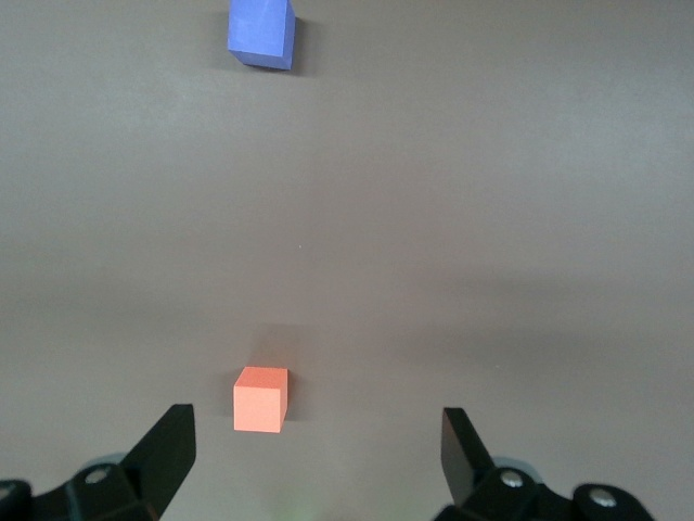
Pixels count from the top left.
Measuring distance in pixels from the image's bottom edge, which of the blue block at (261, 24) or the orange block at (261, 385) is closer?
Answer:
the orange block
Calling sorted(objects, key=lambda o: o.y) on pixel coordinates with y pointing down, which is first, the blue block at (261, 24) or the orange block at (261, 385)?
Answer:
the blue block
